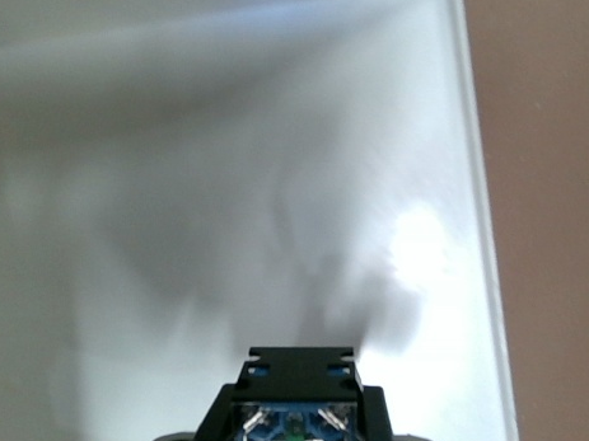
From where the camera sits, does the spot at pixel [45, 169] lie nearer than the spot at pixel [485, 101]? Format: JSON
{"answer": true}
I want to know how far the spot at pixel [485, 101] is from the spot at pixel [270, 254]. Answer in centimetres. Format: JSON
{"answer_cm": 20.6}
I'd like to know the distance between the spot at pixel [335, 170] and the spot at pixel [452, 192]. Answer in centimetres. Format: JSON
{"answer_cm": 4.7}
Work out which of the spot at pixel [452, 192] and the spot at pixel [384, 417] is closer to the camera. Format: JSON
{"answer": "spot at pixel [384, 417]"}
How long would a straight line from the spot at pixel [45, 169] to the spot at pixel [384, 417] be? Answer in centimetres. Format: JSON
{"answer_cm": 15.7}
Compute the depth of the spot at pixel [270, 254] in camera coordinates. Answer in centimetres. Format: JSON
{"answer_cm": 19.9}
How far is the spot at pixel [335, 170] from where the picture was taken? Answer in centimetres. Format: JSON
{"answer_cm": 19.5}
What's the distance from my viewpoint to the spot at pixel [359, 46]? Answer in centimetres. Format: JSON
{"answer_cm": 19.3}
